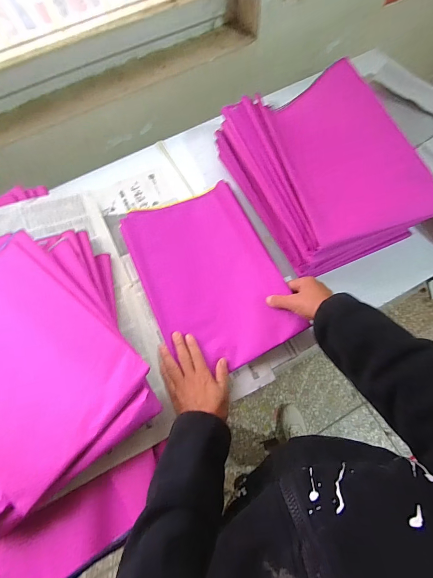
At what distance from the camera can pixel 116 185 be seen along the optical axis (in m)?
0.678

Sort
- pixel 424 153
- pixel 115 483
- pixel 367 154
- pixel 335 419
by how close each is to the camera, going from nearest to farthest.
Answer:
pixel 115 483, pixel 367 154, pixel 424 153, pixel 335 419

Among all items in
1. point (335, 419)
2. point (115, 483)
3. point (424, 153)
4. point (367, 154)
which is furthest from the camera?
point (335, 419)

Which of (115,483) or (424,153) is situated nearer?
(115,483)

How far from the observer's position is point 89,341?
0.471m

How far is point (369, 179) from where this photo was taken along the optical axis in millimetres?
505

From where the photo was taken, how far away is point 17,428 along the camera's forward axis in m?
0.415

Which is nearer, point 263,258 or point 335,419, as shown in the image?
point 263,258

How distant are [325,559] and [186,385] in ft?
1.002

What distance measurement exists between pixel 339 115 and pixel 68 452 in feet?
2.273

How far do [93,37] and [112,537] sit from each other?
874 mm

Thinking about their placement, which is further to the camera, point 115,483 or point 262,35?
point 262,35

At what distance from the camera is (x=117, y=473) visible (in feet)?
1.421

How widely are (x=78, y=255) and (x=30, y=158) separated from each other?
0.283 m

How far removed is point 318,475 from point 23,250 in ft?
1.859

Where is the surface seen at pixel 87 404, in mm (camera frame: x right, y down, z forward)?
(-188, 167, 431)

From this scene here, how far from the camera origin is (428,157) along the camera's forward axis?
26.23 inches

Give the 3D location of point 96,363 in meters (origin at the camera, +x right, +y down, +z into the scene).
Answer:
(-0.185, 0.114, 0.455)

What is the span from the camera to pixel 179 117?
0.745 m

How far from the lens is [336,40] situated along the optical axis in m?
0.822

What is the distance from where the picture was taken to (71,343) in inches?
18.60

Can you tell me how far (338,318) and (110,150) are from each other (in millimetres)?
668

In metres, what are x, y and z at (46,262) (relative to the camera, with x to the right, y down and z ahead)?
(-0.300, -0.047, 0.523)
